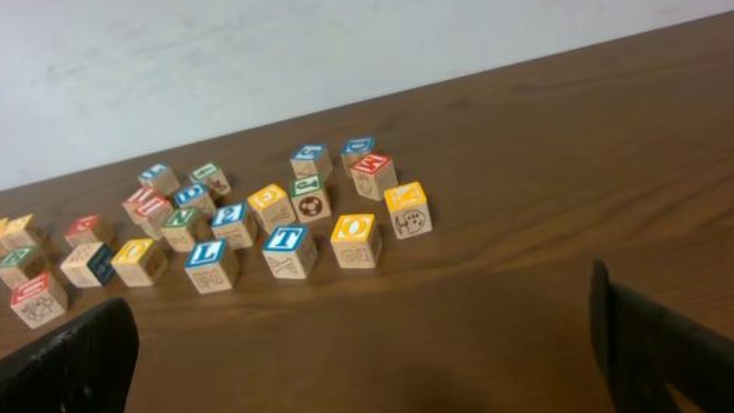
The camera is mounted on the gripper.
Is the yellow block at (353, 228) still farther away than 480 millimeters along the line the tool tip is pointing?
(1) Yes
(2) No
(2)
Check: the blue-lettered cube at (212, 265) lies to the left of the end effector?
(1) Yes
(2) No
(1)
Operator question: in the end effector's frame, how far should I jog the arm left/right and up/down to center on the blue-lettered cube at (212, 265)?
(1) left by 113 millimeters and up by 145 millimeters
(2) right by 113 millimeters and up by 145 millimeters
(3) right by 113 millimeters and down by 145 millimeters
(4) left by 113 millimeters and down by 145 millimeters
(4)
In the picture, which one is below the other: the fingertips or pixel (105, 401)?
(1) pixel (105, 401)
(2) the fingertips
(1)
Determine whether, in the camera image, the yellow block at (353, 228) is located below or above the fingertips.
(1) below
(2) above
(2)
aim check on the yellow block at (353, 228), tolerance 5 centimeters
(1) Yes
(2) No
(2)
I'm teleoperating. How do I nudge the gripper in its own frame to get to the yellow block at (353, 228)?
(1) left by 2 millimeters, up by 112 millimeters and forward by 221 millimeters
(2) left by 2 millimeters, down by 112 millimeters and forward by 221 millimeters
(2)
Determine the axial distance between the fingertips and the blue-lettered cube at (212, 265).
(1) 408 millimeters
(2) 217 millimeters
(2)
